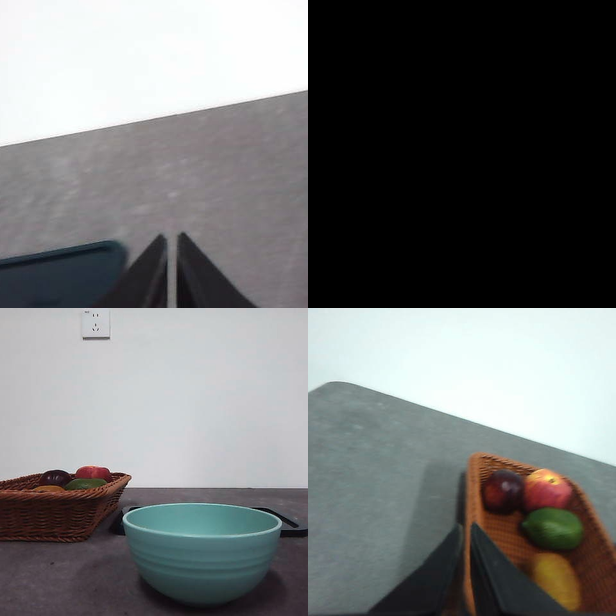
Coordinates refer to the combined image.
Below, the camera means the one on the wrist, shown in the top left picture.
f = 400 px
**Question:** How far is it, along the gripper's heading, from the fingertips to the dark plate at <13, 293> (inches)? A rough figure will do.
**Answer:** 9in

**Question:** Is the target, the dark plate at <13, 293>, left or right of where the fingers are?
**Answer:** Left

